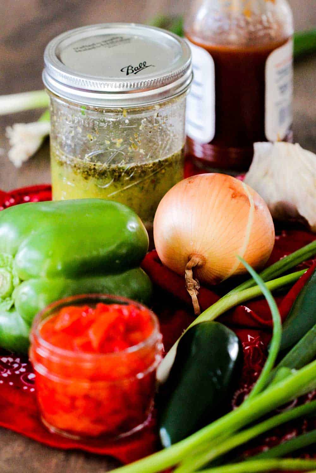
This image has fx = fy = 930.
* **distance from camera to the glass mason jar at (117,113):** 0.513m
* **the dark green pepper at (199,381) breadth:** 0.030m
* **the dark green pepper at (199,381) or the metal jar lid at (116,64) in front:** the dark green pepper
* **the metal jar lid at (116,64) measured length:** 0.082m
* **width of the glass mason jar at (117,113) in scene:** 0.075m
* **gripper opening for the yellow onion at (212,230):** 0.063m
